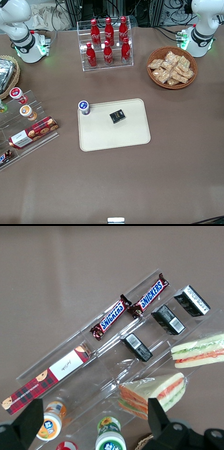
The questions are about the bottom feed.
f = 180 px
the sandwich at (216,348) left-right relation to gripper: right
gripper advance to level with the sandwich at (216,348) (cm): 17.8
